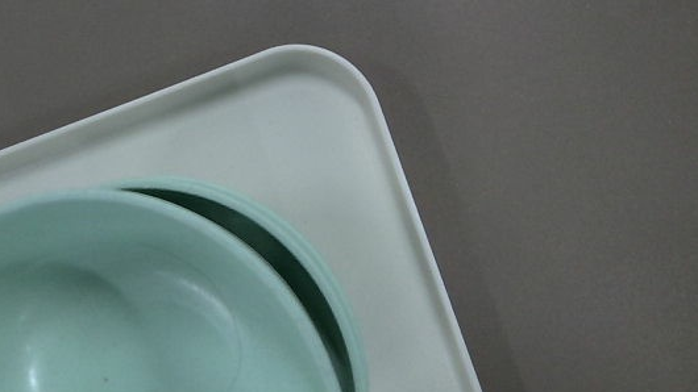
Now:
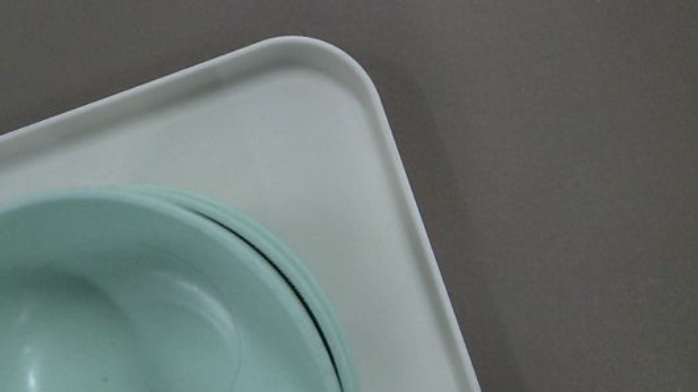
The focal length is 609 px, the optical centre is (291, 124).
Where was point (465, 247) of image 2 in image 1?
[462, 243]
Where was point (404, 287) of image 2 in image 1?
[405, 280]
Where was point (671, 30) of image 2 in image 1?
[658, 34]
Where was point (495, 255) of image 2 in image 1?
[491, 250]
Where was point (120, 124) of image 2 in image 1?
[134, 129]
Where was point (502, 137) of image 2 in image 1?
[497, 138]
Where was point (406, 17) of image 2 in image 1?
[404, 24]
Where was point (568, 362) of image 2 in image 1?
[560, 349]
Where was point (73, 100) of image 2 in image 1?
[89, 107]
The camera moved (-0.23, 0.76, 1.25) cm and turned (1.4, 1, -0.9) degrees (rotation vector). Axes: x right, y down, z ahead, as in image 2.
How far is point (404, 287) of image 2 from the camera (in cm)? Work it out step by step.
Match in image 1: (405, 280)
Lens distortion: small
Without the rotation = (405, 280) rotated by (-1.4, -1, 0.9) degrees = (392, 297)
Parallax in x = 392 - 404 = -12 px
Pixels from centre = 392 - 291 = 101 px
Depth = (focal length * move right - pixels from centre * move ahead) / parallax = (609 * (-0.23) - 101 * 1.25) / (-12) = (-140.07 - 126.25) / (-12) = -266.32 / (-12) = 22.2 cm
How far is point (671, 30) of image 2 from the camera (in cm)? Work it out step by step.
Match in image 1: (658, 34)
Lens distortion: small
Without the rotation = (658, 34) rotated by (-1.4, -1, 0.9) degrees = (644, 56)
Parallax in x = 644 - 671 = -27 px
Pixels from centre = 644 - 291 = 353 px
Depth = (focal length * move right - pixels from centre * move ahead) / parallax = (609 * (-0.23) - 353 * 1.25) / (-27) = (-140.07 - 441.25) / (-27) = -581.32 / (-27) = 21.5 cm
